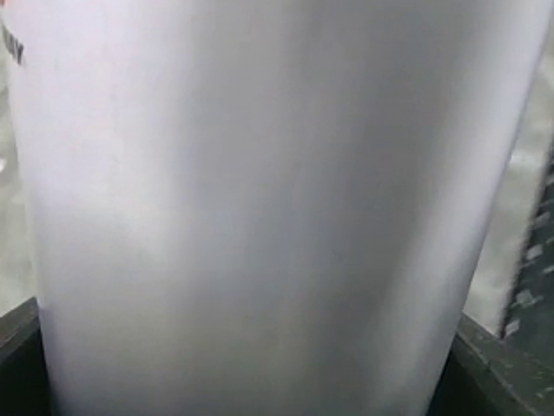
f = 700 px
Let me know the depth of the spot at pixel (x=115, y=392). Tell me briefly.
Around 9cm.
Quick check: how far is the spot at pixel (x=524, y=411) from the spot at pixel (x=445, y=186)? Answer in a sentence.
I'd say 3cm.
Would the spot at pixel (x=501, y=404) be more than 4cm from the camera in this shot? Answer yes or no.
Yes
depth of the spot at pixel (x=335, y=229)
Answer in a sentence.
It's roughly 7cm from the lens.
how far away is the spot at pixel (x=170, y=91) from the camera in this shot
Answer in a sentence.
Its depth is about 7cm.
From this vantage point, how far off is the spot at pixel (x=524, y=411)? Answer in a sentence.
It's 8cm away.
